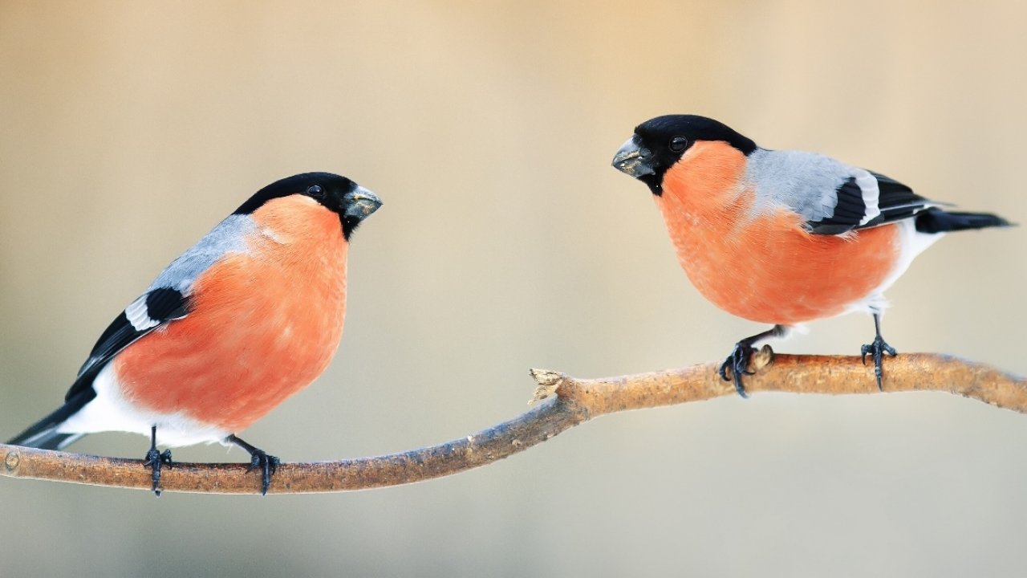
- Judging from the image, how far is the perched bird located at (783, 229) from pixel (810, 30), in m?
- around 0.190 m
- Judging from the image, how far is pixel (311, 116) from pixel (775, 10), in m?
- around 0.234 m
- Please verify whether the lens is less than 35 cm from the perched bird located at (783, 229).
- no
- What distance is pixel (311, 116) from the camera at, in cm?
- around 74.2 cm
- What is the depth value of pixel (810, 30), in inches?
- around 28.0 in
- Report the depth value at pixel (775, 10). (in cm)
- around 74.3 cm
